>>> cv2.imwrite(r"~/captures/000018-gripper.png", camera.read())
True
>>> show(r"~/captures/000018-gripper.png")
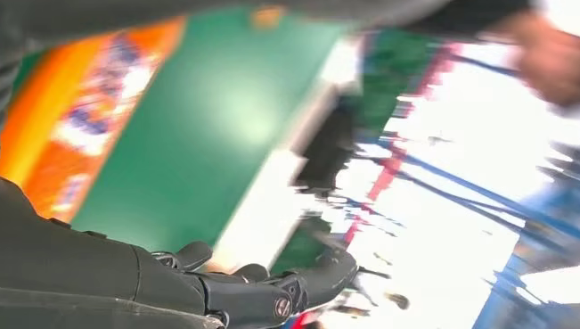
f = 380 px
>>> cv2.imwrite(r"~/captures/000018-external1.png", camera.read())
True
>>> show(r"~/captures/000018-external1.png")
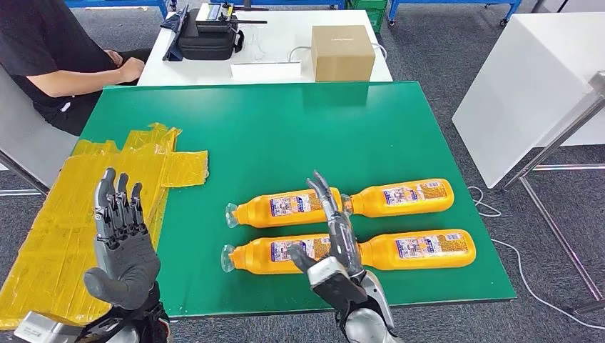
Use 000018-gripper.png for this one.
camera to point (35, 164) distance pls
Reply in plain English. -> Point (35, 164) lies at roughly 0.289m from the camera.
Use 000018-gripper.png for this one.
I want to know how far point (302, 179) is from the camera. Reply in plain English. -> From where the picture was taken, point (302, 179) is about 1.186m away.
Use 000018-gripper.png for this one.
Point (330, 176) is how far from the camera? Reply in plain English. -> The range from the camera to point (330, 176) is 1.169m.
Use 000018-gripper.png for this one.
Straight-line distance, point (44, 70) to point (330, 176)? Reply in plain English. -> The distance separating point (44, 70) and point (330, 176) is roughly 0.944m.
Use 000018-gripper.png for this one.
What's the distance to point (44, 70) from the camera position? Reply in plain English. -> From the lens, point (44, 70) is about 0.286m away.
